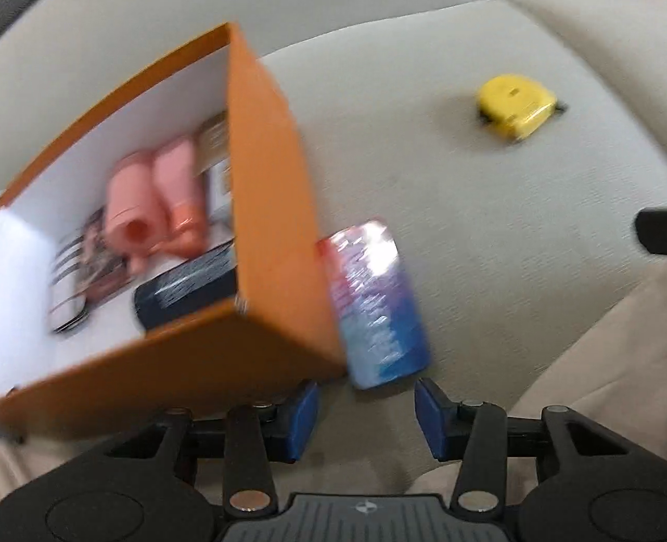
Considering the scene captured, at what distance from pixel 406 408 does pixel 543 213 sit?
0.16 m

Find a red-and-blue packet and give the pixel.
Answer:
[375, 308]

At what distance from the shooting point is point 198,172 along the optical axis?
0.28 metres

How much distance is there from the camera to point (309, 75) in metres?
0.37

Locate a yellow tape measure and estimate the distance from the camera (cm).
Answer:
(515,105), 24.4 cm

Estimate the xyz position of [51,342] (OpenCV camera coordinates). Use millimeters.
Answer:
(-276, 62, 300)

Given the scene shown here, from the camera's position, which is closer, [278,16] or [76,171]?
[76,171]

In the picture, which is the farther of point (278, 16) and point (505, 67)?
point (278, 16)

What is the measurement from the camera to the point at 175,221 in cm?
27.0

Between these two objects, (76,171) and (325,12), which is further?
(325,12)

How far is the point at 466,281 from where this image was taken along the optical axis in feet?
0.76

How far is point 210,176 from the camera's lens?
275mm

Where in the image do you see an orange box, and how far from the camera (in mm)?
[271,198], 183 mm

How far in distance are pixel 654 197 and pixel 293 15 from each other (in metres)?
0.45

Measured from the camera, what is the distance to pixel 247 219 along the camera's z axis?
0.15 metres

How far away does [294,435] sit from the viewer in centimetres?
9.6

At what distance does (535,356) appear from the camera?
196mm

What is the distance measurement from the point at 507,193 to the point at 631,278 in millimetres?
104

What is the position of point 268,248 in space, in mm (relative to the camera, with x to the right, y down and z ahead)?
(-27, -9, 158)

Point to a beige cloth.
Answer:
[625, 365]

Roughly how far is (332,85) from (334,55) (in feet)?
0.18
